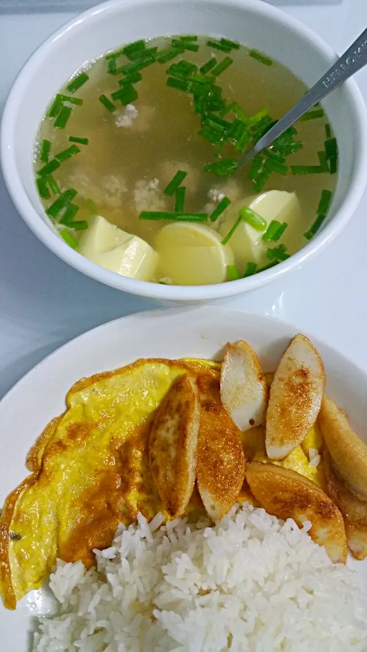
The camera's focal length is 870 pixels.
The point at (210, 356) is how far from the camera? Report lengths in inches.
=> 15.6 inches
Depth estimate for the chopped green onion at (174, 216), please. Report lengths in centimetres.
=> 35.4 centimetres
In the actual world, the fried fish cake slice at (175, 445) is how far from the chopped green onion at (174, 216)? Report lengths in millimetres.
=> 96 millimetres
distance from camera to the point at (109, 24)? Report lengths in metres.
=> 0.354 metres
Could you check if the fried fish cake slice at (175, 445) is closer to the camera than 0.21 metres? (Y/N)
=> N
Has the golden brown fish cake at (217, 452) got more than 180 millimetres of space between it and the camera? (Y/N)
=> Y
